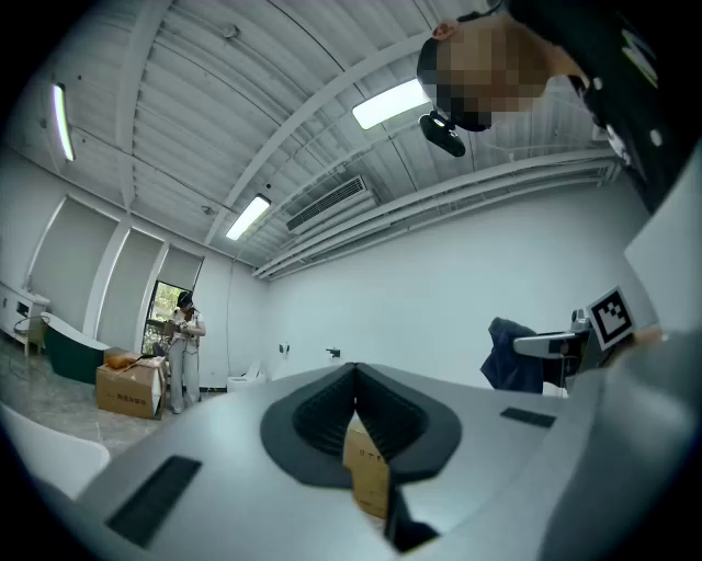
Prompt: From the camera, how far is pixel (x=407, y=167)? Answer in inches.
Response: 57.5

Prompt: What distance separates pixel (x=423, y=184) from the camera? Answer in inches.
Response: 64.8

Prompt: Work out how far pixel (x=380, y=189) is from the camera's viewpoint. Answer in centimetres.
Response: 177.4

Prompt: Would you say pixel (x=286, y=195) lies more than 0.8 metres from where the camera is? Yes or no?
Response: Yes.

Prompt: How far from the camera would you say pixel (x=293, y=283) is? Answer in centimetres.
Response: 304.5

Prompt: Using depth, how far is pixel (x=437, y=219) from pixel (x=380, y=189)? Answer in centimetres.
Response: 73.9

